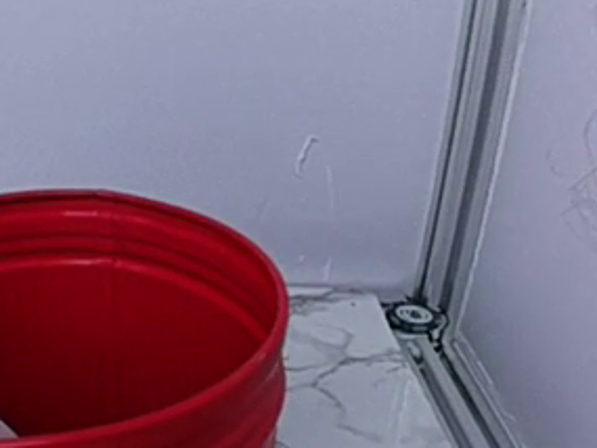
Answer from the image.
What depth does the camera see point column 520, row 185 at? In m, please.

Approx. 0.451 meters

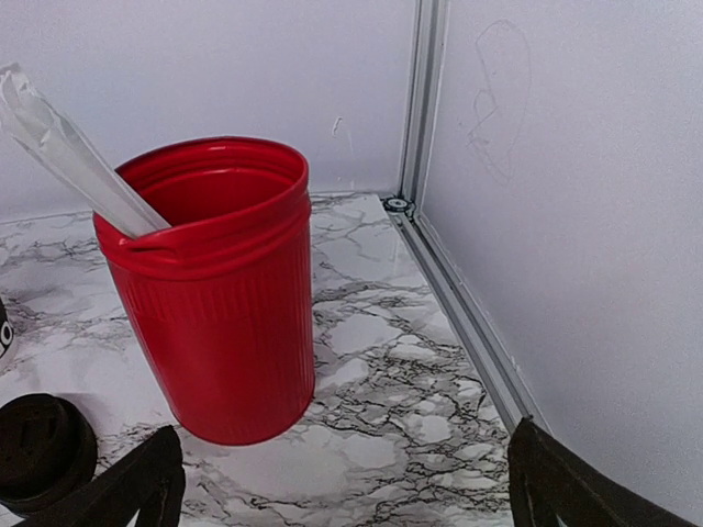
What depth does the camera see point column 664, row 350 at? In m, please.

Approx. 0.165 meters

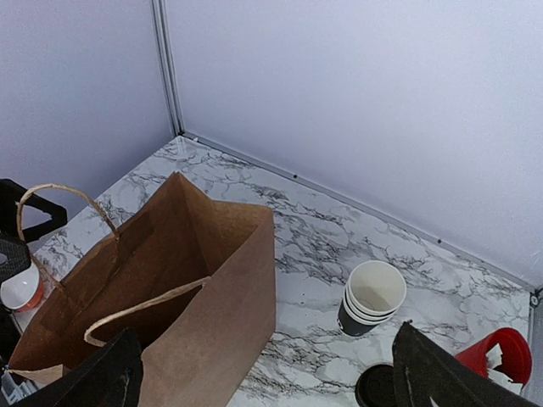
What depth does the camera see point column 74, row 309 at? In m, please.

Approx. 0.217 meters

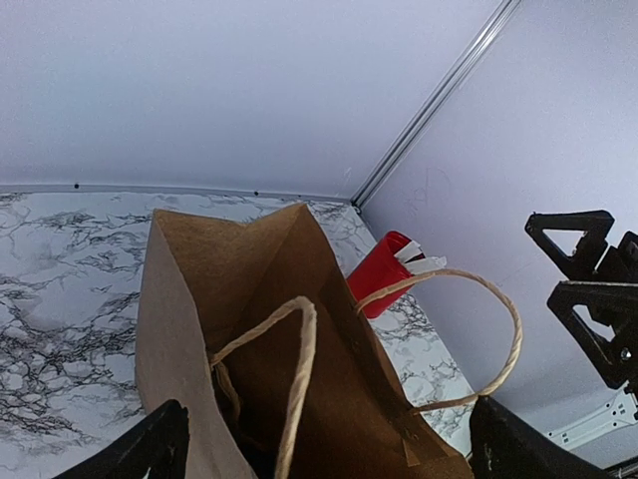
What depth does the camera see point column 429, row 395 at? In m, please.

Approx. 0.607 meters

